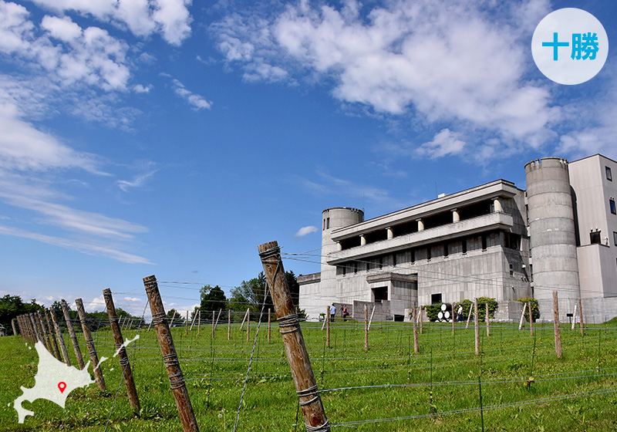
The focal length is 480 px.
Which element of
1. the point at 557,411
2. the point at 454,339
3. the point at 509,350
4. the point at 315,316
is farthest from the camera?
the point at 315,316

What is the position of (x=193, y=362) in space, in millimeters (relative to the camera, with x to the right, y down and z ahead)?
(-3797, 4813, 15805)

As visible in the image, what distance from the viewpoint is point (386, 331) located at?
3020cm

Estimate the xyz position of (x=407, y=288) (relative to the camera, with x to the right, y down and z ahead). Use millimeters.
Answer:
(11778, 8662, 57031)

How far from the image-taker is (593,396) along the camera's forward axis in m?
8.34

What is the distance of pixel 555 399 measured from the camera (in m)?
8.07

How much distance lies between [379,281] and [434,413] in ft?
162

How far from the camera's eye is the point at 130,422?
7.90m

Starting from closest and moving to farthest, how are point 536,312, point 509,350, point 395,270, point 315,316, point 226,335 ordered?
point 509,350 < point 226,335 < point 536,312 < point 395,270 < point 315,316

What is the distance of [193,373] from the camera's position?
13.0 meters

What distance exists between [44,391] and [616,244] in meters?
54.3

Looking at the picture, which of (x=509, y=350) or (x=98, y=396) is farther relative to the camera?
(x=509, y=350)

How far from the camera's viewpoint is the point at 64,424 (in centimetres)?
790

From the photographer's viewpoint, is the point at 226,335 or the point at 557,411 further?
the point at 226,335

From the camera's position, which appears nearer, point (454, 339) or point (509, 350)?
point (509, 350)

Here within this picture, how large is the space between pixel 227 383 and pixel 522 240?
4757cm

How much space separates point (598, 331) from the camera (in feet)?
82.4

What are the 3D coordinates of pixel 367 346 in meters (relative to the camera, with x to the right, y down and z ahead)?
(2.43, 5.39, 19.78)

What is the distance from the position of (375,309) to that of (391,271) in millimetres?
10205

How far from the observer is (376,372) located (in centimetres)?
1246

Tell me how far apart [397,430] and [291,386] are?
14.0 ft

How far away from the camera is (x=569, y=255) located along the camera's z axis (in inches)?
1853

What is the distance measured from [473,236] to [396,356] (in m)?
39.4
